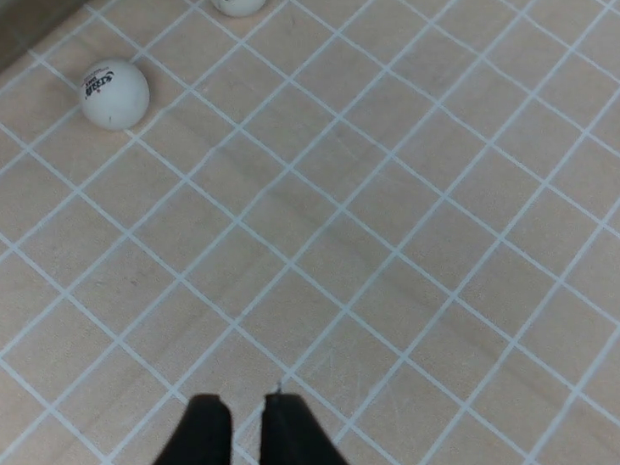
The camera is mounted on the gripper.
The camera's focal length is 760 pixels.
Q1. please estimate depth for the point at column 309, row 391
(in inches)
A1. 15.6 in

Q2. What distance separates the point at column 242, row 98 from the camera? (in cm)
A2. 46.7 cm

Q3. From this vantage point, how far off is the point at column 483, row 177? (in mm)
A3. 472 mm

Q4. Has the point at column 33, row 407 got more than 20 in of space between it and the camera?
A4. no

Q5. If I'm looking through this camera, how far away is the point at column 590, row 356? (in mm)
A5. 433 mm

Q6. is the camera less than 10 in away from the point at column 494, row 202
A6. no

